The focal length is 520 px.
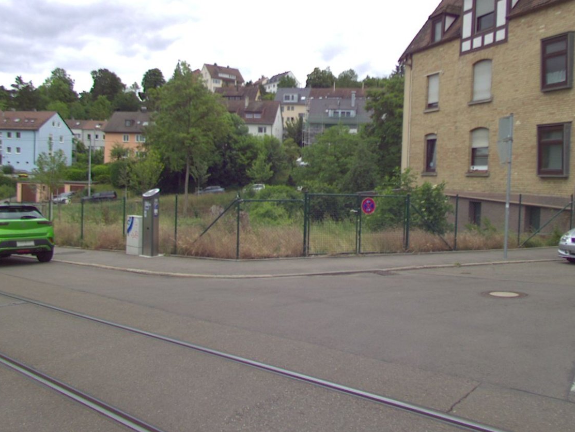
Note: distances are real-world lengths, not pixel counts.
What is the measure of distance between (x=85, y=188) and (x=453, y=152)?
61.8 metres

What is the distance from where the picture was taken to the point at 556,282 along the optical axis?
9.89m

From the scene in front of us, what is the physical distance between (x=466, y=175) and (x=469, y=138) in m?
1.66

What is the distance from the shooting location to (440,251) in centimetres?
1458

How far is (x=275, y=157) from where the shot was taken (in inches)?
2899

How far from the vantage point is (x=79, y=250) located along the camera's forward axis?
56.1ft

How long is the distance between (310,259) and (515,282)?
4751 millimetres

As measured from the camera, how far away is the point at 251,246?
48.3ft

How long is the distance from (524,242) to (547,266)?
338 centimetres

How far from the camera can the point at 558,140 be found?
18824mm

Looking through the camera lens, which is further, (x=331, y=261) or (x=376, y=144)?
(x=376, y=144)

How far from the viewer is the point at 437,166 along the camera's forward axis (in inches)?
1001

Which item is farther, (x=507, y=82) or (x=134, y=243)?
(x=507, y=82)

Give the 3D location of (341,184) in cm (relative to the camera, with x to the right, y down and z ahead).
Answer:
(528, -303, 5078)

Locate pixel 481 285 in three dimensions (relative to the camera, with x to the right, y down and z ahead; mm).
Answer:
(3610, 1252, 9667)

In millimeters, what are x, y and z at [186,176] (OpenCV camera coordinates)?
(-13416, -5176, 68358)

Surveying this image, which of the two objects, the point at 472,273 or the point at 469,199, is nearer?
the point at 472,273

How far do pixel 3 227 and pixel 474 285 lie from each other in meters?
10.7

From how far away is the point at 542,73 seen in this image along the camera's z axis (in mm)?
19419

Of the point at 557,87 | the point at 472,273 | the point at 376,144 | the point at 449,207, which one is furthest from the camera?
the point at 376,144

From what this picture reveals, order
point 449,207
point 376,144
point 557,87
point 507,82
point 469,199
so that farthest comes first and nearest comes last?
1. point 376,144
2. point 469,199
3. point 507,82
4. point 557,87
5. point 449,207

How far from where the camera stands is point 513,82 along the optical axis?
20.9 metres

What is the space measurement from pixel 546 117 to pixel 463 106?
15.3 ft
